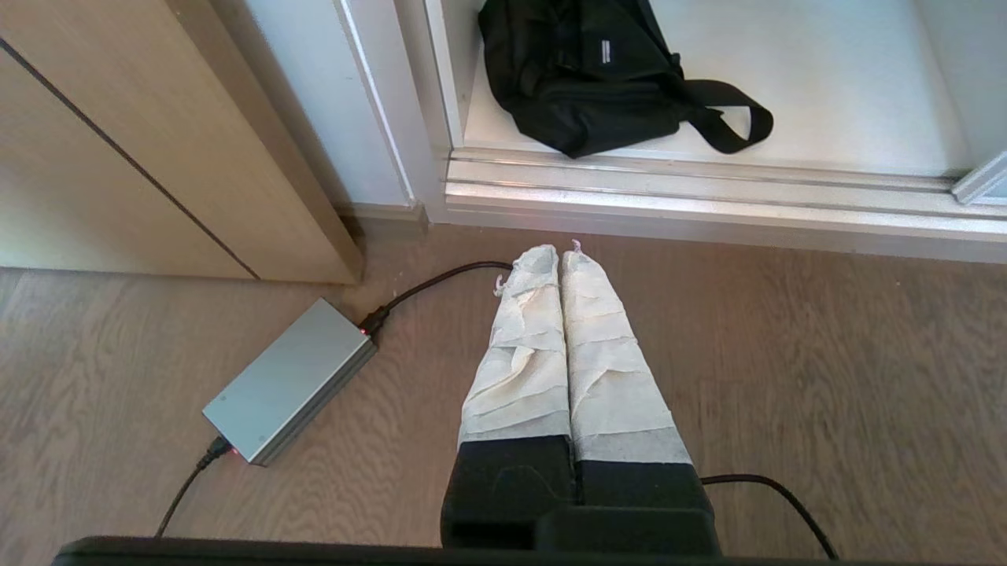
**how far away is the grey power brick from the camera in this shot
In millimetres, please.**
685 millimetres.

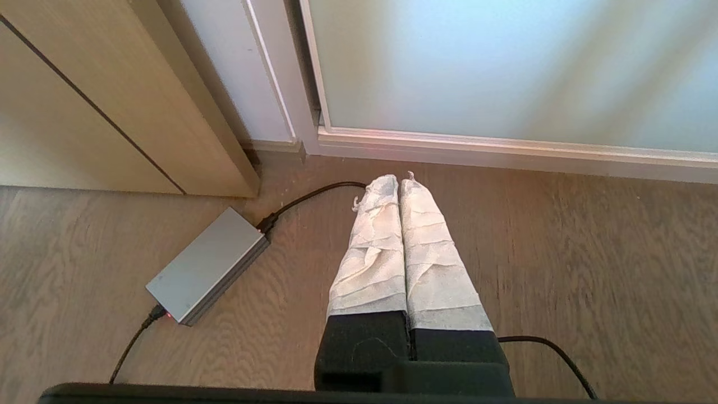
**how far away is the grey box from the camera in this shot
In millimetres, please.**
691 millimetres.

